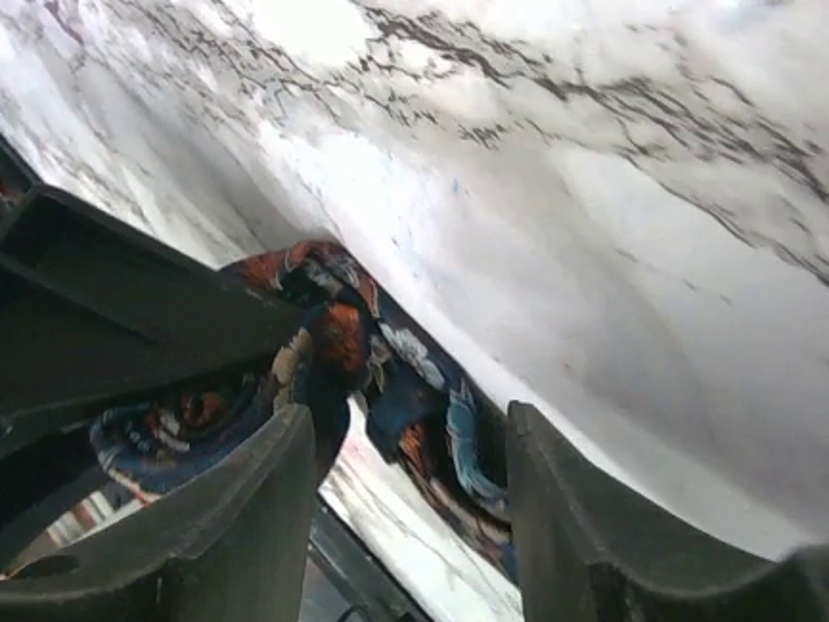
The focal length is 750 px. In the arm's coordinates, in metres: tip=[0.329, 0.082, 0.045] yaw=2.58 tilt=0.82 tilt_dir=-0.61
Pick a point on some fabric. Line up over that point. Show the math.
Fabric: pixel (355, 345)
Going straight down, the gripper lands at: (513, 338)
Offset right in the image: about -0.045 m
Offset up in the image: about -0.030 m
Image right, in the arm's axes = (cos(yaw), sin(yaw)) = (cos(2.58), sin(2.58)) = (-0.846, 0.533)
Image up, in the arm's axes = (-sin(yaw), cos(yaw)) = (-0.533, -0.846)
Move = offset right * image right + offset up * image up = -0.045 * (-0.846, 0.533) + (-0.030) * (-0.533, -0.846) = (0.054, 0.001) m
Target = tip + move = (0.329, 0.082) + (0.054, 0.001) = (0.383, 0.083) m
Distance to move = sqrt(0.054^2 + 0.001^2) = 0.054 m
Lined up already (within 0.02 m)? 0.054 >= 0.02, so no
